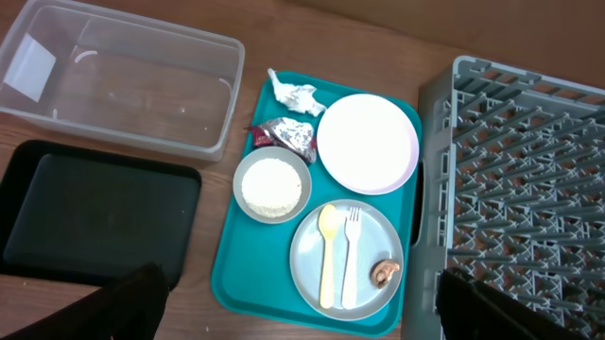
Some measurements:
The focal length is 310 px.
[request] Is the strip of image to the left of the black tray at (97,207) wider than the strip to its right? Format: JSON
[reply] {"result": "no"}
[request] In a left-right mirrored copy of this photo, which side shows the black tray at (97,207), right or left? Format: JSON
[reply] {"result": "right"}
